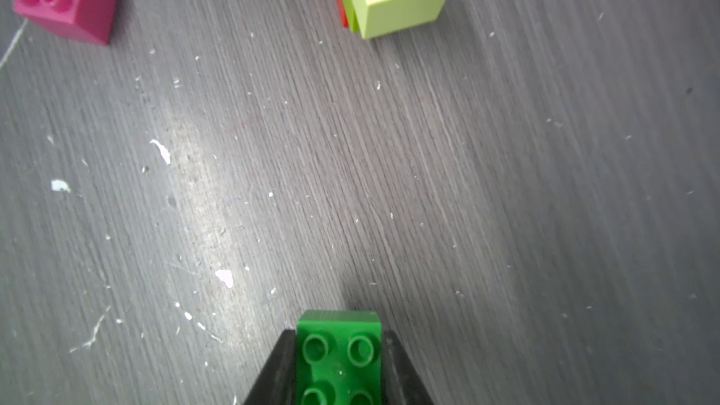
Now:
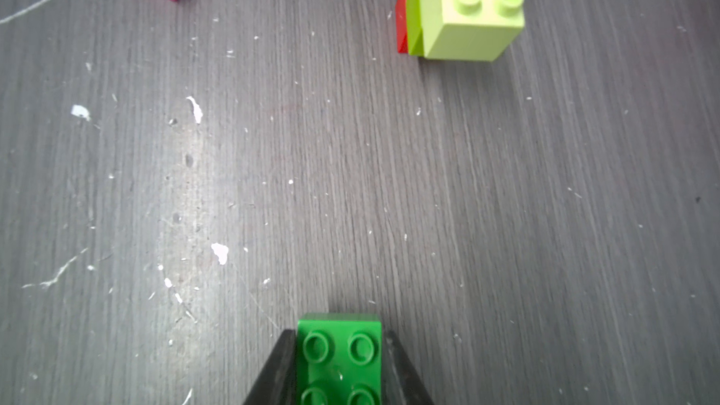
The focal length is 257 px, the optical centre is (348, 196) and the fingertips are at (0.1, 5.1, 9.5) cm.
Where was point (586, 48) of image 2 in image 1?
out of view
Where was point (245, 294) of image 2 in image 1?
[258, 307]
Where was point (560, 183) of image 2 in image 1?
[538, 117]
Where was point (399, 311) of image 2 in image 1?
[400, 285]
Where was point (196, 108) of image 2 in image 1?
[162, 149]
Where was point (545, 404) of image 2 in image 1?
[551, 330]
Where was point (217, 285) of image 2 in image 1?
[231, 306]
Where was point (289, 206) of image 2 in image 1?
[275, 218]
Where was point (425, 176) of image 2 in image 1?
[398, 150]
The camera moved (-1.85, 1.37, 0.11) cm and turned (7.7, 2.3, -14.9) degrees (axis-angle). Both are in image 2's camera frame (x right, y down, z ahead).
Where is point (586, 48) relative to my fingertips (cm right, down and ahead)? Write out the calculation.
Same point in image 1: out of view, so can't triangulate
Estimated depth ≈ 16.6 cm
Right of the camera ≈ 15.5 cm
Down from the camera ≈ -8.9 cm
From the fingertips = (right, down, depth) - fingertips = (15.5, -8.9, 16.6) - (0.1, 5.1, 9.5) = (15.4, -14.0, 7.1) cm
Between the fingers? no
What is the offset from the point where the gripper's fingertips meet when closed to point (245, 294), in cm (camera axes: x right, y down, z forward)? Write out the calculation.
Same point in image 1: (258, 307)
Lens distortion: small
With the camera's turn undone = (258, 307) rotated by (-7.7, -2.3, 14.9) degrees = (208, 321)
Disparity in x = 208 - 245 = -37 px
Pixels from centre = 208 - 348 = -140 px
Depth = (focal length * move right - pixels from centre * move ahead) / disparity = (257 * (-1.85) - (-140) * 0.11) / (-37) = (-475.45 - (-15.4)) / (-37) = -460.05 / (-37) = 12.4 cm
Right of the camera ≈ -4.9 cm
Down from the camera ≈ 4.4 cm
From the fingertips = (right, down, depth) - fingertips = (-4.9, 4.4, 12.4) - (0.1, 5.1, 9.5) = (-5.0, -0.7, 2.9) cm
Between the fingers? no
